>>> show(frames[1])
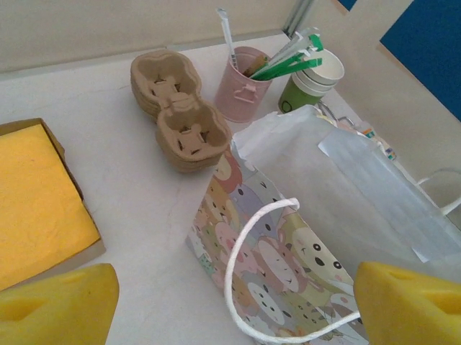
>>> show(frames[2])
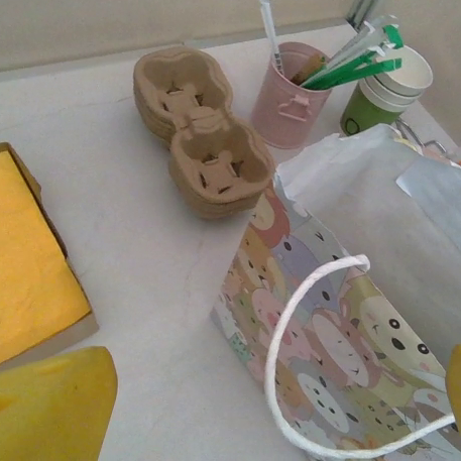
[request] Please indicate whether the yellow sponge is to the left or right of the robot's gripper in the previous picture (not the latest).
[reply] left
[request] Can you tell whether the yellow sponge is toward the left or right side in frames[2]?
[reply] left
